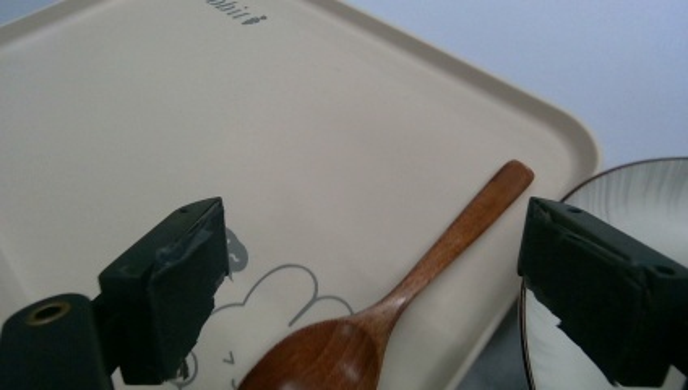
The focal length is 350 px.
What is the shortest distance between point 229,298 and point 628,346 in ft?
0.465

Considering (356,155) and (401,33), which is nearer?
(356,155)

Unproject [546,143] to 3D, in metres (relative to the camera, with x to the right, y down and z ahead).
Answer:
(0.115, -0.029, 0.200)

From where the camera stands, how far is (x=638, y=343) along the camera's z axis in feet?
0.209

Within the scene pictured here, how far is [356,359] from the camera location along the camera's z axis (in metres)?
0.132

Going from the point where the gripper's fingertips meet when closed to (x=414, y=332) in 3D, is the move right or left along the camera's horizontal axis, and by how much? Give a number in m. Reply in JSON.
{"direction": "right", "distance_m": 0.021}

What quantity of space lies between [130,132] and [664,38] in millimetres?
369

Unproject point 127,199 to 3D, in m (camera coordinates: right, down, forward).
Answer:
(-0.117, 0.002, 0.191)

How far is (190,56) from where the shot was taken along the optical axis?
25.5 cm

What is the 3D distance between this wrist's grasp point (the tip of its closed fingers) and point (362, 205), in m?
0.071

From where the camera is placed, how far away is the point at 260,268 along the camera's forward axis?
0.166 metres

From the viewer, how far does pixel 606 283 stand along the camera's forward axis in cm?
6.9

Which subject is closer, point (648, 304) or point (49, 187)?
point (648, 304)

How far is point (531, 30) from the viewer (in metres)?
0.262

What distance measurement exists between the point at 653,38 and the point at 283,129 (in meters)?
0.270

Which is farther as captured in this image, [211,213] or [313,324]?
[313,324]

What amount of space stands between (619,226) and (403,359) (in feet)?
0.378

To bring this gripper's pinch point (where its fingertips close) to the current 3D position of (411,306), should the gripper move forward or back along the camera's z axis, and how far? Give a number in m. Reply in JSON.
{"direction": "forward", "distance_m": 0.042}

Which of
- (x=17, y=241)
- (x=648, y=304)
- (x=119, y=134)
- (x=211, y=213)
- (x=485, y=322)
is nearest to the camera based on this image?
(x=648, y=304)

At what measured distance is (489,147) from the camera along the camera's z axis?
200 millimetres

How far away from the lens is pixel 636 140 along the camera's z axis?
20.4 centimetres

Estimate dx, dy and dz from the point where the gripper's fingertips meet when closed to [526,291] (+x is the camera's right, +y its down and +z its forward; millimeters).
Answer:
(57, 28, 13)

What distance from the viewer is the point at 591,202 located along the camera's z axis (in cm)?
15.3

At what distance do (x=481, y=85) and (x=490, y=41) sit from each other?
59 millimetres

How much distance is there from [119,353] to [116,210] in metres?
0.150

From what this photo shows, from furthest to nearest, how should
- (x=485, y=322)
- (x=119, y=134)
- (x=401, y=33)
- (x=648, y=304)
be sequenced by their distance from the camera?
(x=401, y=33)
(x=119, y=134)
(x=485, y=322)
(x=648, y=304)

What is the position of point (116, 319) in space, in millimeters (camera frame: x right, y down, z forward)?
(-40, 22, 61)
